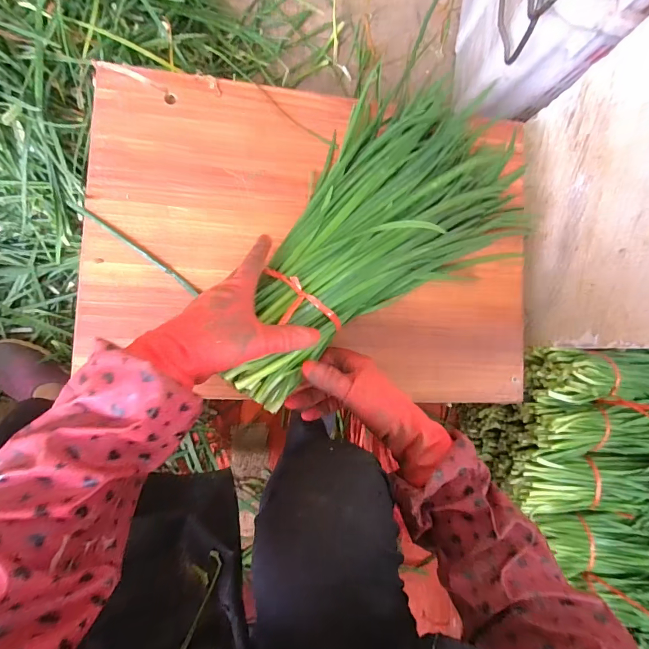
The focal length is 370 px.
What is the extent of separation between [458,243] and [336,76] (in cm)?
55.0

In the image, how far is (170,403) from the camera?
0.255 metres

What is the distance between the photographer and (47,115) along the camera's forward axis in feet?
1.658

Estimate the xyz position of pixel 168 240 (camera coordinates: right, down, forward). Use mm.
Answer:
(-182, -98, 437)

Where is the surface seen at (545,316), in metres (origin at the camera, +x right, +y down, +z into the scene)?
(0.346, -0.013, 0.585)

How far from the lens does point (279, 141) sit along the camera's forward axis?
46.1 cm

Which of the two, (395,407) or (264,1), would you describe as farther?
(264,1)

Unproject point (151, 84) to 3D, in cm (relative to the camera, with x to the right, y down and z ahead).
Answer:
(-20.4, -28.3, 44.2)

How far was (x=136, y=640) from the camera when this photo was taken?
365 millimetres

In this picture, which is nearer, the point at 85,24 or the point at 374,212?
the point at 374,212

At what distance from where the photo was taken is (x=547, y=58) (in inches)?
22.45

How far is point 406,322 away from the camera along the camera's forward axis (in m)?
0.482

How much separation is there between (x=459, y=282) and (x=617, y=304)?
0.637 feet

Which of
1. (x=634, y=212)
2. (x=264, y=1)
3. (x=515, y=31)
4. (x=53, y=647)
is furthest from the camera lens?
(x=264, y=1)

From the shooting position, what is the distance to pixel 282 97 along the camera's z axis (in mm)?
464

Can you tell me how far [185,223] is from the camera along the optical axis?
0.443 m

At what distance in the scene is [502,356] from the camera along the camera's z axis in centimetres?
49.1

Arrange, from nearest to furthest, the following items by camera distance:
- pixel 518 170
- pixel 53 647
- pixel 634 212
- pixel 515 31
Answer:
1. pixel 53 647
2. pixel 634 212
3. pixel 518 170
4. pixel 515 31

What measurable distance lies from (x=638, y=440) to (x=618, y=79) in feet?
1.726

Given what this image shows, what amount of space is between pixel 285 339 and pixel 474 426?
0.496 metres

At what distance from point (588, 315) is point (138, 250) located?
1.901 feet

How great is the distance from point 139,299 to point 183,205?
0.123 metres

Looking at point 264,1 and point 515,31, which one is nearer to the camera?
point 515,31
